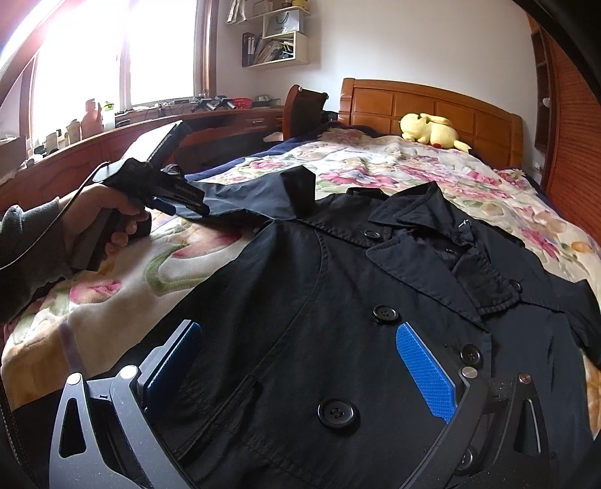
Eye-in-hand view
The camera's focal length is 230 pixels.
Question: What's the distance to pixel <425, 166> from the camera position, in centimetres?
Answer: 86 centimeters

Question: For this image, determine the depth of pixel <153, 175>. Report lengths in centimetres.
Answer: 21 centimeters

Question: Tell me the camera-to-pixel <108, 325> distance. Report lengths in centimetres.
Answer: 17 centimeters

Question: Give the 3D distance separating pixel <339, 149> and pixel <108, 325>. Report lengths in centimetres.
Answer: 107 centimeters

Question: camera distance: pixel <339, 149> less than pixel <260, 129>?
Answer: yep

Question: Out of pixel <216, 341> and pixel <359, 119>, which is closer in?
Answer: pixel <216, 341>

